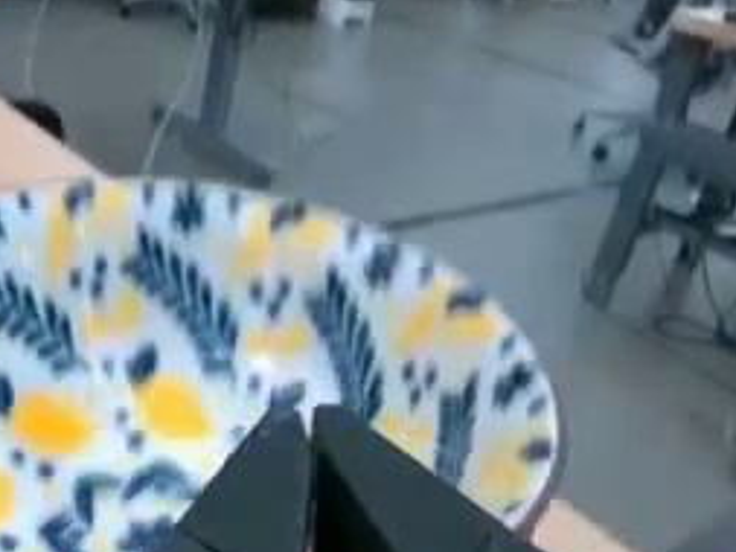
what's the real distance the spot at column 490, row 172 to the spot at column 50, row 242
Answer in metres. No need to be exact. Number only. 3.4
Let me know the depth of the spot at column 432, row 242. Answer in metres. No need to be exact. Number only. 2.9
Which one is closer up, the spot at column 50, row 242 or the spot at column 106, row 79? spot at column 50, row 242
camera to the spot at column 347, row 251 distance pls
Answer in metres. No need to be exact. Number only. 0.2
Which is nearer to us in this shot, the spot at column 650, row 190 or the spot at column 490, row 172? spot at column 650, row 190
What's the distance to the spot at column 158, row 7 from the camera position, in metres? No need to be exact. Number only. 4.6
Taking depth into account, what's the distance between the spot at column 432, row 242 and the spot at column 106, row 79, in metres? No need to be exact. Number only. 1.5
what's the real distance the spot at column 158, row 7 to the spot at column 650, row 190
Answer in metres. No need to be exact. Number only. 2.8
